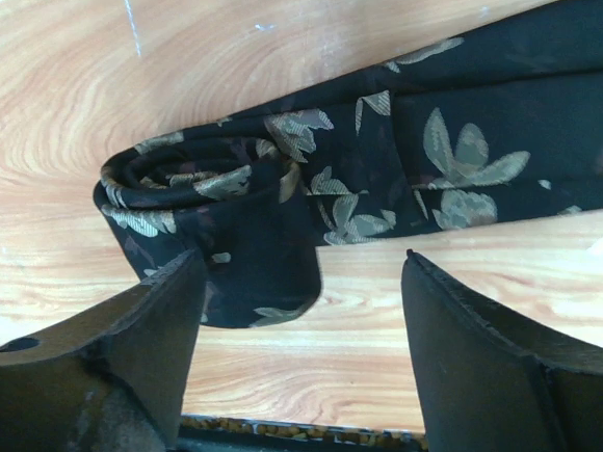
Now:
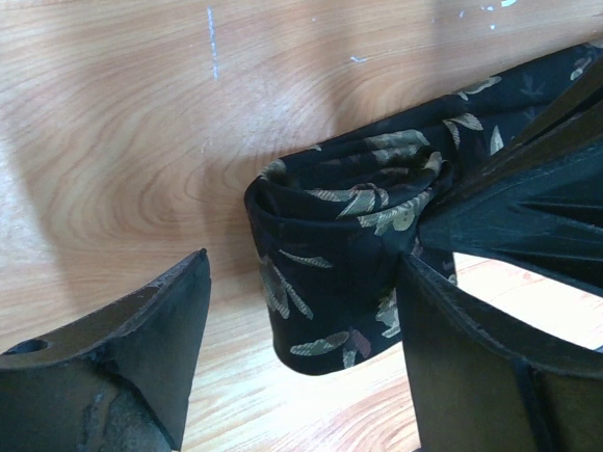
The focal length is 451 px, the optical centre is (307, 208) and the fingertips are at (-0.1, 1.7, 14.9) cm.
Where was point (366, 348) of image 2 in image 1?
[204, 318]
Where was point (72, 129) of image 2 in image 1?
[60, 93]
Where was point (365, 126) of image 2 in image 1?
[277, 99]
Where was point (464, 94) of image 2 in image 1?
[395, 64]
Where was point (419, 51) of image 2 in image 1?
[339, 11]
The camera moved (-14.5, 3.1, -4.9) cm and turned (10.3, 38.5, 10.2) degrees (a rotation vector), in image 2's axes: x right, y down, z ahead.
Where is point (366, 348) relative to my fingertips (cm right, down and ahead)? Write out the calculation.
In image 1: (204, 318)
Lens distortion: small
Without the rotation = (204, 318) rotated by (-10.3, -38.5, -10.2) degrees = (-238, 572)
Disparity in x = -238 - 366 = -604 px
Pixels from centre = -238 - 307 = -545 px
Depth = (focal length * move right - pixels from centre * move ahead) / disparity = (451 * (-14.5) - (-545) * (-4.9)) / (-604) = (-6539.5 - 2670.5) / (-604) = -9210 / (-604) = 15.2 cm
Right of the camera = (x - centre x) * depth / focal length = (366 - 307) * 15.2 / 451 = 2.0 cm
Down from the camera = (y - centre y) * depth / focal length = (348 - 208) * 15.2 / 451 = 4.7 cm
Offset = (right, down, depth) - fingertips = (2.0, 4.7, 15.2) - (-0.1, 1.7, 14.9) = (2.1, 3.0, 0.3) cm
If I closed now, would that point be between the fingertips? no
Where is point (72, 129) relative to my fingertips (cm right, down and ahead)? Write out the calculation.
In image 1: (60, 93)
Lens distortion: small
Without the rotation = (60, 93) rotated by (-10.3, -38.5, -10.2) degrees = (-773, 241)
Disparity in x = -773 - 72 = -845 px
Pixels from centre = -773 - 307 = -1080 px
Depth = (focal length * move right - pixels from centre * move ahead) / disparity = (451 * (-14.5) - (-1080) * (-4.9)) / (-845) = (-6539.5 - 5292) / (-845) = -11831.5 / (-845) = 14.0 cm
Right of the camera = (x - centre x) * depth / focal length = (72 - 307) * 14.0 / 451 = -7.3 cm
Down from the camera = (y - centre y) * depth / focal length = (129 - 208) * 14.0 / 451 = -2.5 cm
Offset = (right, down, depth) - fingertips = (-7.3, -2.5, 14.0) - (-0.1, 1.7, 14.9) = (-7.2, -4.2, -0.9) cm
If I closed now, would that point be between the fingertips? no
